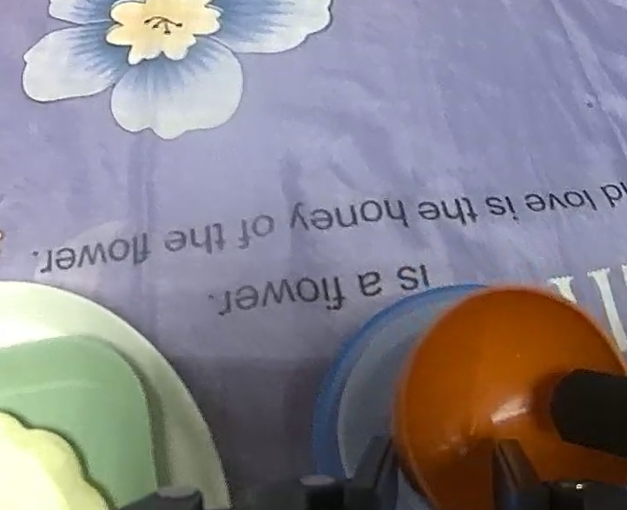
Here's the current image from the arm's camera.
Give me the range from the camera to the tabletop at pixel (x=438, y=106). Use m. The camera is 0.307 m from the tabletop at pixel (x=438, y=106).
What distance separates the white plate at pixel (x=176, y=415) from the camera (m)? Looks like 0.205 m.
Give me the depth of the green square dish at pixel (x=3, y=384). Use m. The camera is 0.217 m from the green square dish at pixel (x=3, y=384).
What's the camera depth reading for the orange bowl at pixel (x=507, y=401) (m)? The depth is 0.152 m.
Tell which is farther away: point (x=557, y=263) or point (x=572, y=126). Point (x=572, y=126) is further away.
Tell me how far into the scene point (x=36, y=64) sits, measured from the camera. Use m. Depth: 0.317 m.
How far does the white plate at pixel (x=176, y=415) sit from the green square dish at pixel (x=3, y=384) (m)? ~0.072 m
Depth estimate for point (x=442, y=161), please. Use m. 0.289 m from the camera.
